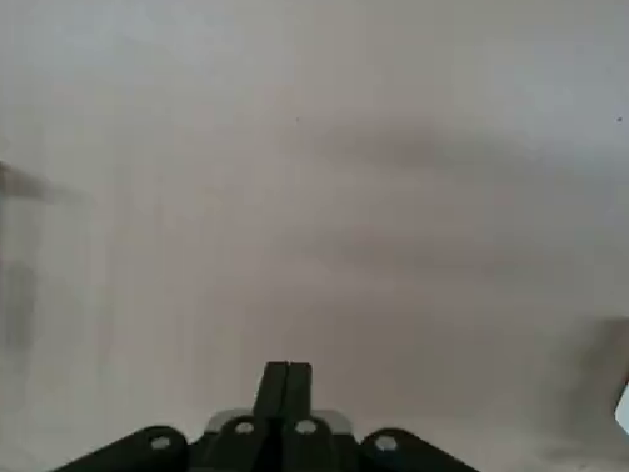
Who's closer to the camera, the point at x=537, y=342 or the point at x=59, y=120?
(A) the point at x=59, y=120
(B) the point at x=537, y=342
A
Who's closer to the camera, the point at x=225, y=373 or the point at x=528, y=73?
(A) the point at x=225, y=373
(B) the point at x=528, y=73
B
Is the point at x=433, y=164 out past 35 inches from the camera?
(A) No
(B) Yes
A
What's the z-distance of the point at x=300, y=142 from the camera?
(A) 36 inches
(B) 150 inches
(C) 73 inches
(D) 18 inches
D
